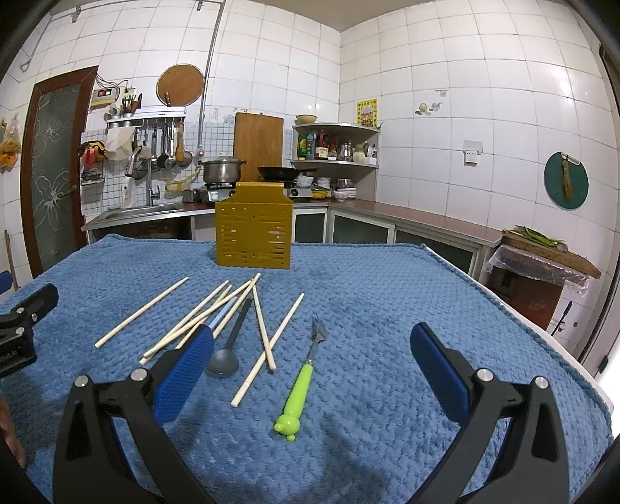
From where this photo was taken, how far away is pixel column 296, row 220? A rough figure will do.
Approximately 59 in
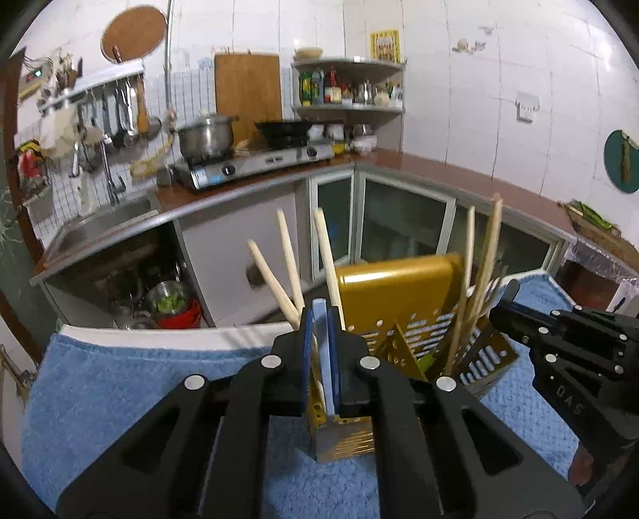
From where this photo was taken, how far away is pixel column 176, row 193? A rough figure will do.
Approximately 34 in
